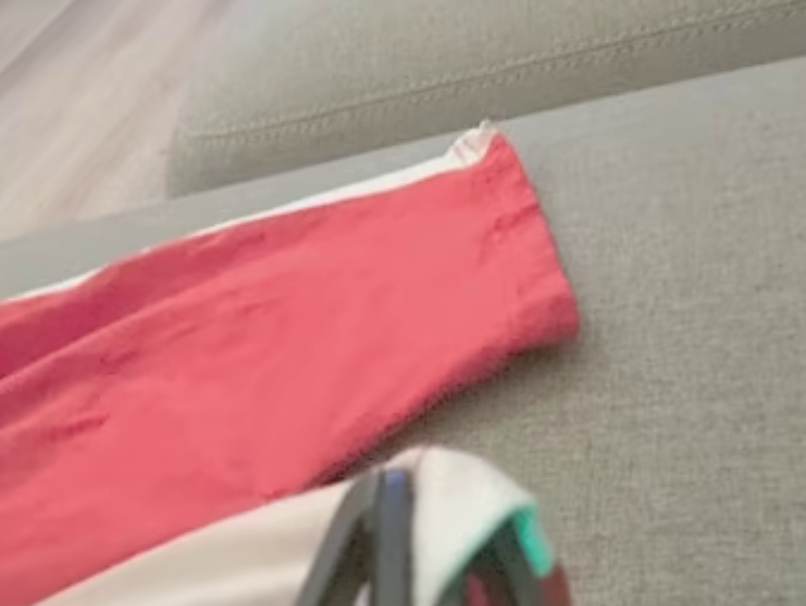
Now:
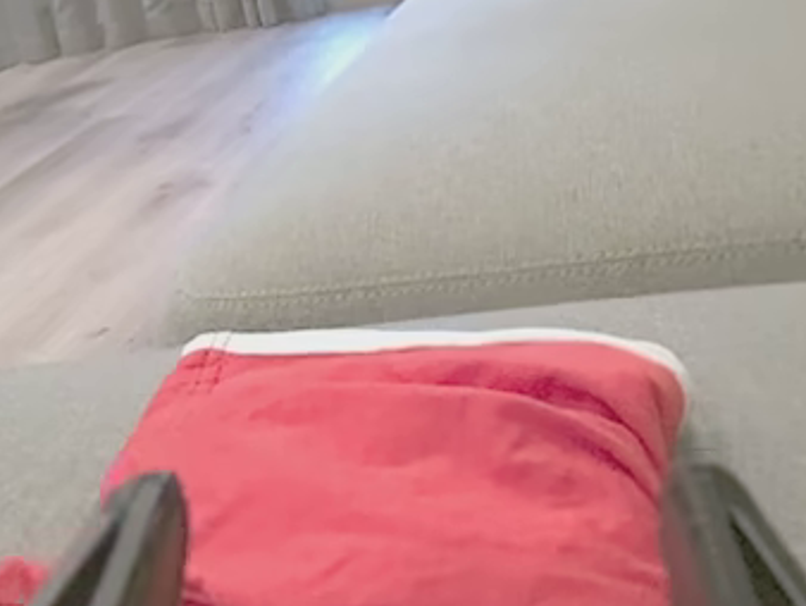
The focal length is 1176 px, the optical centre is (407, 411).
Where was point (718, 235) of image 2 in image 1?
[710, 4]
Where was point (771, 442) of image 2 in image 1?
[658, 284]
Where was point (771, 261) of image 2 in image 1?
[768, 27]
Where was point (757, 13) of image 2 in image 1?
out of view
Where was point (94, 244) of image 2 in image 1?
[164, 52]
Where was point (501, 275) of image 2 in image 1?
[485, 77]
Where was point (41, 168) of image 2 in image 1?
out of view
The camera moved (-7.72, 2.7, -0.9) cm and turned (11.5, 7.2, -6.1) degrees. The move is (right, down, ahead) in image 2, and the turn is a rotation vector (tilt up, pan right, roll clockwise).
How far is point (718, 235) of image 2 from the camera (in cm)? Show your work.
In image 1: (710, 4)
Lens distortion: small
With the camera's turn undone = (710, 4) rotated by (-11.5, -7.2, 6.1) degrees = (573, 285)
Disparity in x = 573 − 718 = -145 px
Pixels from centre = 573 − 407 = 166 px
Depth = (focal length × move right − pixels from centre × move ahead) / disparity = (1176 × (-7.72) − 166 × (-0.9)) / (-145) = (-9078.72 − (-149.4)) / (-145) = -8929.32 / (-145) = 61.6 cm
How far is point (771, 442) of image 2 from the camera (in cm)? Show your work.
In image 1: (658, 284)
Lens distortion: small
With the camera's turn undone = (658, 284) rotated by (-11.5, -7.2, 6.1) degrees = (506, 540)
Disparity in x = 506 − 771 = -265 px
Pixels from centre = 506 − 407 = 99 px
Depth = (focal length × move right − pixels from centre × move ahead) / disparity = (1176 × (-7.72) − 99 × (-0.9)) / (-265) = (-9078.72 − (-89.1)) / (-265) = -8989.62 / (-265) = 33.9 cm
